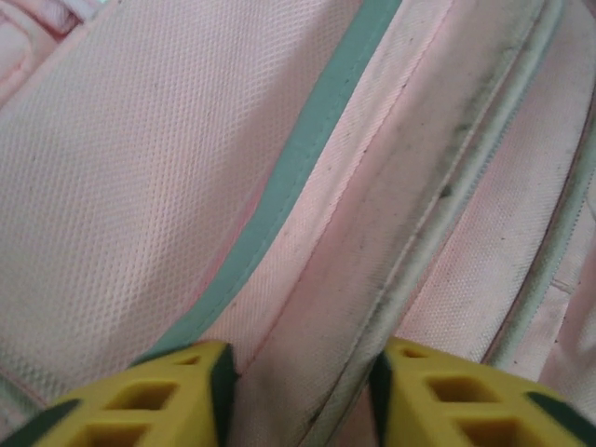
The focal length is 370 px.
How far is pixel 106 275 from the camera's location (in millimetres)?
89

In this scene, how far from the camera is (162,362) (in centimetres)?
7.8

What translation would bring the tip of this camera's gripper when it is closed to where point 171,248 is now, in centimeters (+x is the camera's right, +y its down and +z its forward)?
(-3.3, -2.8, 0.0)

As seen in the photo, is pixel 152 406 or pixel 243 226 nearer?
pixel 152 406

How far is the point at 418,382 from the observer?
6.7cm

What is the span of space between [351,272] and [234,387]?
0.043 m

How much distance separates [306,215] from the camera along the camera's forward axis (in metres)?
0.095

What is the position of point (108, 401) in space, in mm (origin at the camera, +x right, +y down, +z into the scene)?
(-33, 31, 63)

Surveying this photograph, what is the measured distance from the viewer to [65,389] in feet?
0.278

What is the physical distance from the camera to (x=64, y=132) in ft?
0.298

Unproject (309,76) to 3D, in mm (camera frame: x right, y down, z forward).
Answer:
(4, -42, 105)

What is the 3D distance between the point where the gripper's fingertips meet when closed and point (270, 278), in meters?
0.022

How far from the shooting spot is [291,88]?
0.104 meters

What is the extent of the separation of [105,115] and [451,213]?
89 millimetres

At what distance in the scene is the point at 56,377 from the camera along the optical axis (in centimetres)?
8.5

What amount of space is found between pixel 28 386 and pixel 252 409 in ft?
0.171

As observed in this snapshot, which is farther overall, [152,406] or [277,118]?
[277,118]

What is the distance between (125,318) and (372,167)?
0.241 feet

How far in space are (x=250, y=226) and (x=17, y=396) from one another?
0.065 m

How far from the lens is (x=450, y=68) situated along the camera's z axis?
0.097m

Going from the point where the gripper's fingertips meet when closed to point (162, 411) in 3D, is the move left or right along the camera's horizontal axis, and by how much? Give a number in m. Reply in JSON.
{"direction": "left", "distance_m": 0.024}

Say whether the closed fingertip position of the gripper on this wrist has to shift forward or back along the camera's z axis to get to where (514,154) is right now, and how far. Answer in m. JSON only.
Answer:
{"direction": "forward", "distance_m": 0.040}

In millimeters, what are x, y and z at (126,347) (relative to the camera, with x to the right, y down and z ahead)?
(-41, 30, 87)

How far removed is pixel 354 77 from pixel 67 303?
0.301ft
